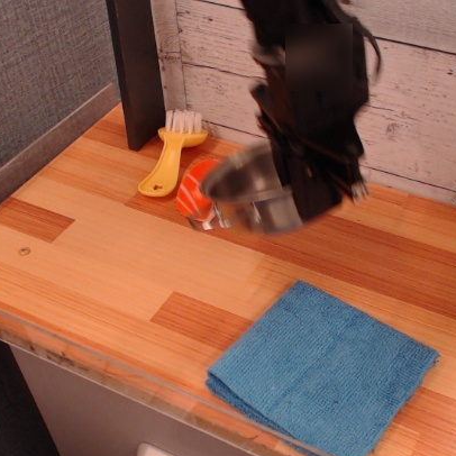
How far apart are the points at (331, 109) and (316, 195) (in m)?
0.05
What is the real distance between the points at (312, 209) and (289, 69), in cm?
9.4
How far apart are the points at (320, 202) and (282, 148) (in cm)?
4.0
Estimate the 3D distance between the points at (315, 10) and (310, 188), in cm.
9.6
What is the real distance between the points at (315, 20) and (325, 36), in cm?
1.1
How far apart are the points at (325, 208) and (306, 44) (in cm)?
11.1
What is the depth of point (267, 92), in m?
0.39
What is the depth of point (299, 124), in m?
0.36
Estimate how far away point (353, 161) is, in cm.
34.0
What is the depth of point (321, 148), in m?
0.35
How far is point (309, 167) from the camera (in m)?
0.37
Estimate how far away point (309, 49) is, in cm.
32.9
